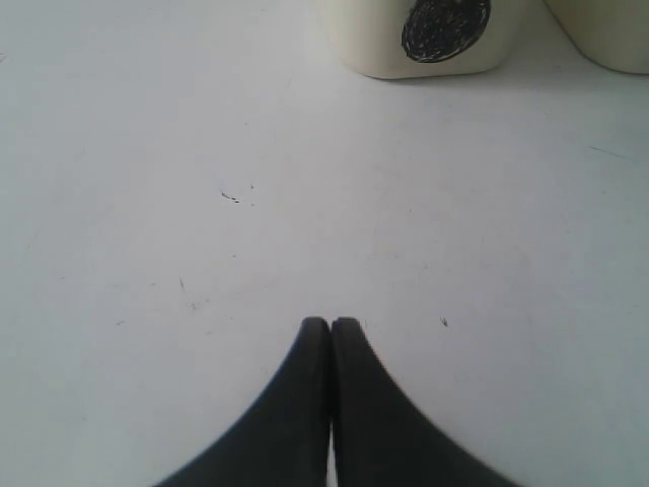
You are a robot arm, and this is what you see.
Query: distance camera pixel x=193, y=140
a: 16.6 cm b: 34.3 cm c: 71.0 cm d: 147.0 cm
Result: b
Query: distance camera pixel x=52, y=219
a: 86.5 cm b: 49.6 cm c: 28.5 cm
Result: c
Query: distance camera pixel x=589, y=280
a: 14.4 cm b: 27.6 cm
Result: b
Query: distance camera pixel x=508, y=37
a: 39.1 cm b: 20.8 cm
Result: a
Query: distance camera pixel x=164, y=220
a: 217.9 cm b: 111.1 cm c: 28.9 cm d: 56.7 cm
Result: c
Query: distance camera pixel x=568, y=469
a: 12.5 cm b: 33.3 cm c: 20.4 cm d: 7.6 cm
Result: c
